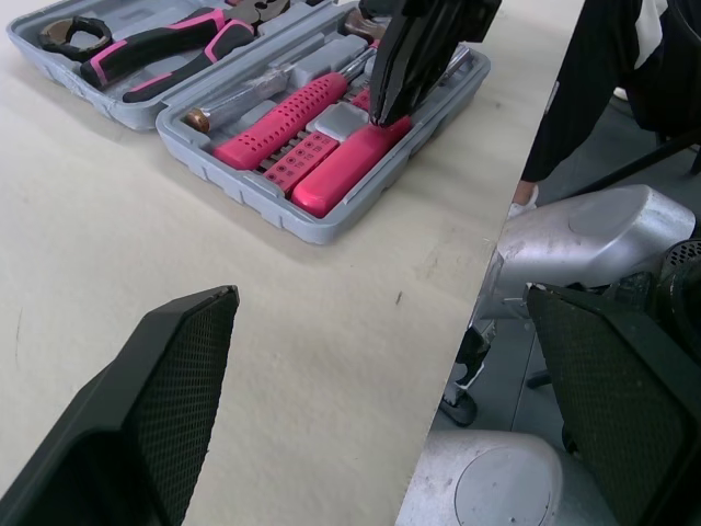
(1) What's the depth of point <441, 39> in this frame? Round it. Answer in a sentence.
Solution: Point <441, 39> appears at a camera distance of 20 centimetres.
(2) Range to point <314, 139>? Round it. Answer in a sentence.
Solution: Point <314, 139> has a depth from the camera of 23 centimetres.
(3) Which is the far one, point <434, 106> or point <428, 346>? Answer in a sentence.
Solution: Between point <434, 106> and point <428, 346>, the object deeper in the scene is point <434, 106>.
